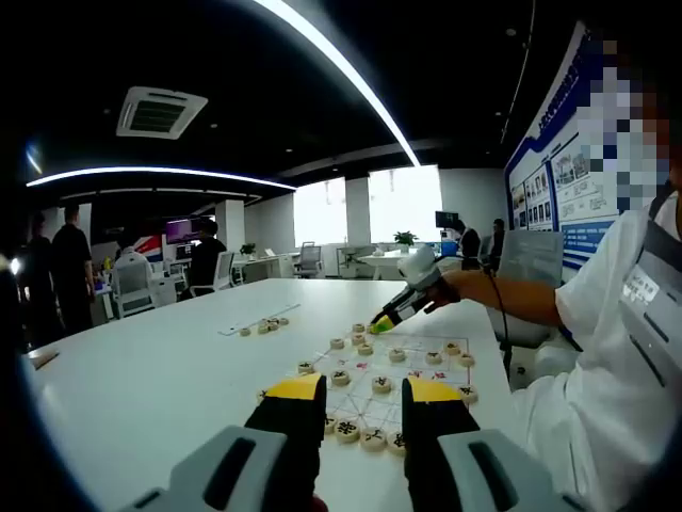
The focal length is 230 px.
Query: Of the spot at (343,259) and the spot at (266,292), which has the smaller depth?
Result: It's the spot at (266,292).
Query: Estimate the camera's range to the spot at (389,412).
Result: Close to 0.234 m.
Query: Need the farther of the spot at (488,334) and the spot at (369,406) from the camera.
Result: I think the spot at (488,334).
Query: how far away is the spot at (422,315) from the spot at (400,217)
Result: Estimated: 4.440 m.
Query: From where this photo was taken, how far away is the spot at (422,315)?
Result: Around 0.571 m.
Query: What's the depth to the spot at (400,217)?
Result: I'd estimate 4.726 m.
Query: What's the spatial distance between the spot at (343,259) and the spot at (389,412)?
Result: Straight line: 4.908 m.
